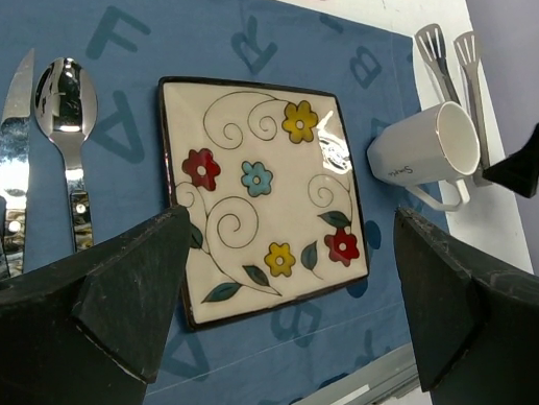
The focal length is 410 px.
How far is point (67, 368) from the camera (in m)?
0.07
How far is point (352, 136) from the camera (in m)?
0.50
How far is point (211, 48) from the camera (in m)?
0.40
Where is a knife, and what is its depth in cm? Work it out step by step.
Position in the image: (13, 173)
Edge pixels: (7, 259), (18, 68)
Size in the image = √((18 − 7)² + (259 − 68)²) = 191 px
Physical size ≈ 13.6 cm
Depth = focal length × physical size / size in the image = 410 × 13.6 / 191 = 29.2 cm
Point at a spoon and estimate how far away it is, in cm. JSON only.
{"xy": [66, 98], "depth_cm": 29.7}
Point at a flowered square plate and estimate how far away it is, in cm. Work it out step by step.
Position in the image: (258, 158)
Edge pixels: (248, 83), (279, 304)
Size in the image = √((279 − 248)² + (304 − 83)²) = 223 px
Physical size ≈ 21.1 cm
Depth = focal length × physical size / size in the image = 410 × 21.1 / 223 = 38.8 cm
